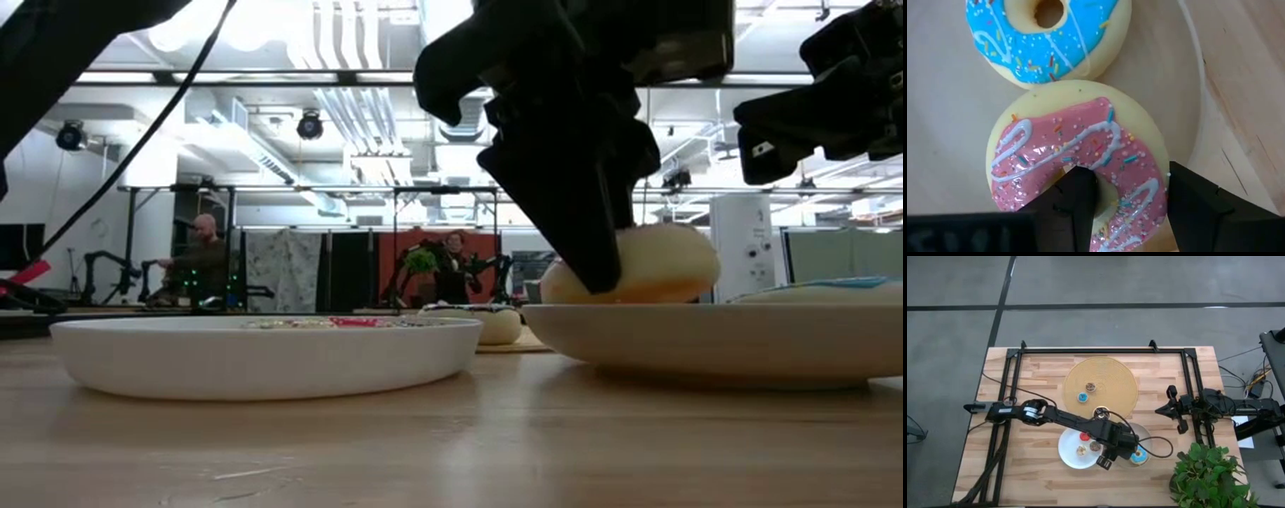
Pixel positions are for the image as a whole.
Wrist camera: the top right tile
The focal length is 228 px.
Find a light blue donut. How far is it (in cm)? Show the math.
Pixel: (1049, 35)
Endpoints: (975, 44), (1121, 44)
Span in pixels = 1121 - 975 = 146 px
True span ≈ 7.2 cm
Depth = focal length * true span / span in pixels = 228 * 7.2 / 146 = 11.2 cm
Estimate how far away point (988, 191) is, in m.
0.145
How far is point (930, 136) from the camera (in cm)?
14.1
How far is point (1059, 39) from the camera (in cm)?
10.5
